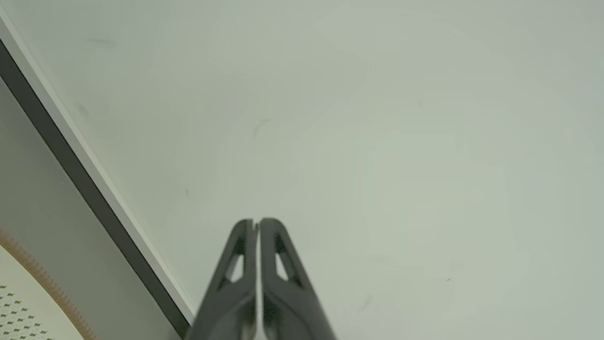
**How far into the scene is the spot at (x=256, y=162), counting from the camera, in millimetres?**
The depth is 656 millimetres.

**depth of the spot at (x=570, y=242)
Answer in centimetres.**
Depth: 71.7 centimetres.

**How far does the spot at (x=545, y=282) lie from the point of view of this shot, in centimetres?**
Estimated at 75.5 centimetres.

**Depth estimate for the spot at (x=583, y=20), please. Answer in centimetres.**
Looks like 56.3 centimetres.

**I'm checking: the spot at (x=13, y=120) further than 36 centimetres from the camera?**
Yes.

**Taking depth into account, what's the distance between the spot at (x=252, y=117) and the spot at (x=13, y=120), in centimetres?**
Best guess: 39.9 centimetres.

